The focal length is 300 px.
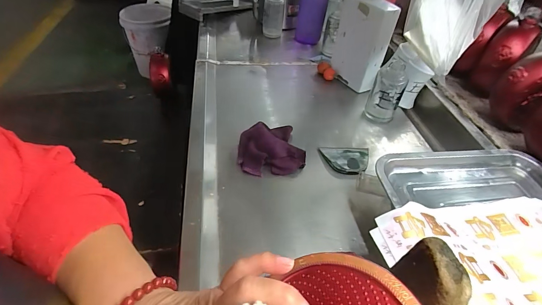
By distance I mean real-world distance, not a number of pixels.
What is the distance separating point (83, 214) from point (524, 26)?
756 mm

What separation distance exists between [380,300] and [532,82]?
18.85 inches

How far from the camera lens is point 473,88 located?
24.28 inches

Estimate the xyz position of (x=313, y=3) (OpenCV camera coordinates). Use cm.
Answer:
(11.2, -39.5, 79.1)

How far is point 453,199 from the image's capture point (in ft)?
1.260

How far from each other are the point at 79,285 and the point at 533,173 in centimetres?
55.4

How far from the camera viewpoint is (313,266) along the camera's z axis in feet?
0.736

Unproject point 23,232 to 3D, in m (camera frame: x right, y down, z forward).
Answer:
(-0.214, 0.069, 0.258)

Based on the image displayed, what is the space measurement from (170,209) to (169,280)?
46.6 cm

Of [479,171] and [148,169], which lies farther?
[148,169]

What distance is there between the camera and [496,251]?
33.5 cm

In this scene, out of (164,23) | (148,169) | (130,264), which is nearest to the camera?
(130,264)

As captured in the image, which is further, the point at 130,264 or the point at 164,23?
the point at 164,23

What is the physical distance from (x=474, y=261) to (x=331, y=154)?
0.784 ft

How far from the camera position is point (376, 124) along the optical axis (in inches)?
23.42

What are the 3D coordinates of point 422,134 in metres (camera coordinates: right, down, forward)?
(0.296, -0.035, 0.581)

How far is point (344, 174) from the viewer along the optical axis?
0.466 m

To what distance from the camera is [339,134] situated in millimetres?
546

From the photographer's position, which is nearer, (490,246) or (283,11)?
(490,246)

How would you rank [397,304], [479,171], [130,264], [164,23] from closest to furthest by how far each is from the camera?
[397,304]
[130,264]
[479,171]
[164,23]

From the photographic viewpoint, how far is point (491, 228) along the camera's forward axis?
357 millimetres

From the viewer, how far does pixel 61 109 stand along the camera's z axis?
931 mm

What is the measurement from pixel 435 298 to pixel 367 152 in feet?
0.998
